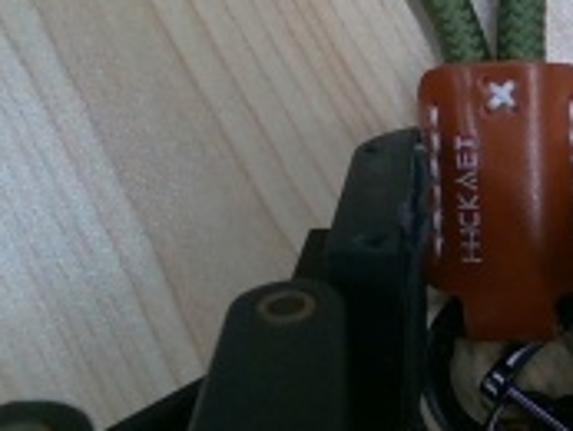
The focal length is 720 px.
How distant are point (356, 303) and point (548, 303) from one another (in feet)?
0.082

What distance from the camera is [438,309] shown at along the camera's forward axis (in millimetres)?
92

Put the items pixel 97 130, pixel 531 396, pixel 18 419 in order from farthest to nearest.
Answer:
pixel 97 130 → pixel 531 396 → pixel 18 419

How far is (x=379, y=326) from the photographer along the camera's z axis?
75mm

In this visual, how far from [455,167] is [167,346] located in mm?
58

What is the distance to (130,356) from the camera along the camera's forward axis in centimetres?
12.2

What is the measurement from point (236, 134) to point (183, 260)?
0.021 meters

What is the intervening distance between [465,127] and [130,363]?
0.067 m

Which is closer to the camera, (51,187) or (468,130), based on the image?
(468,130)

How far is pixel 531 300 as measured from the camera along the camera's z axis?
8.3 centimetres

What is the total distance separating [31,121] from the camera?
0.125 meters

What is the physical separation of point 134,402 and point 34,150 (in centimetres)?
4.3

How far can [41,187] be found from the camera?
12.5 cm

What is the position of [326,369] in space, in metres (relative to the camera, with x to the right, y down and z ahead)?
(0.004, 0.013, 0.063)

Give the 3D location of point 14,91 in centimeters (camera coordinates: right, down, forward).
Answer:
(-4.2, -2.0, 12.6)

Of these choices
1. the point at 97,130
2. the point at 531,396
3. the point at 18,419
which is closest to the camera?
the point at 18,419

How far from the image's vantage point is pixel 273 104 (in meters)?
0.116

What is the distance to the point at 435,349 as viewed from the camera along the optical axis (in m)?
0.089

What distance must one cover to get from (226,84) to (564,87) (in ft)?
0.186

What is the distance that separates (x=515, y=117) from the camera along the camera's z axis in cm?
8.0

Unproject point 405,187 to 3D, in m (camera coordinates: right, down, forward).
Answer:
(0.013, -0.003, 0.080)

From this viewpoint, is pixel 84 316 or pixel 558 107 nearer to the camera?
pixel 558 107

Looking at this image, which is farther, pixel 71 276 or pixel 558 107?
pixel 71 276
